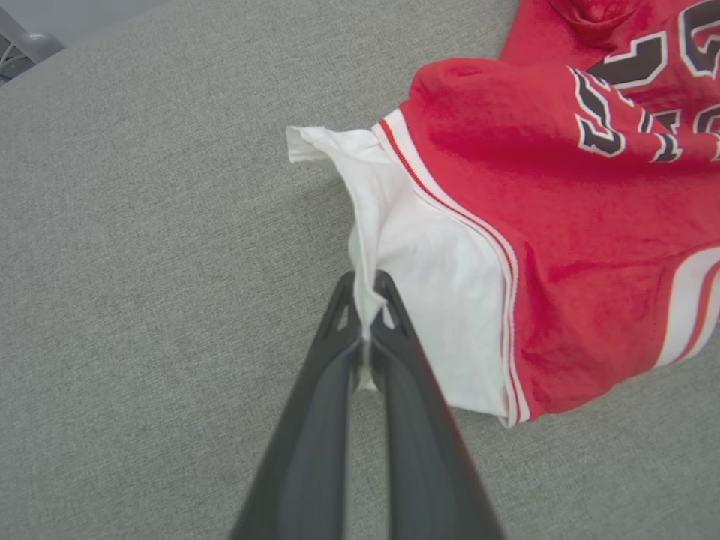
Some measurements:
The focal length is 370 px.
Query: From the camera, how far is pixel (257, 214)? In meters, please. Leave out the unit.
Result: 0.218
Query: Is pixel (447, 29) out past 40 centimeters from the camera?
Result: No
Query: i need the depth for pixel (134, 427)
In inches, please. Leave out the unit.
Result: 7.7
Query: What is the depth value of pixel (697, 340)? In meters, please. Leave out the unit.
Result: 0.155
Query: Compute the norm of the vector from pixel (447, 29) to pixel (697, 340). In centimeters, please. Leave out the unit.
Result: 22.8
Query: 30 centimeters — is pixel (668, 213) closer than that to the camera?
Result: Yes
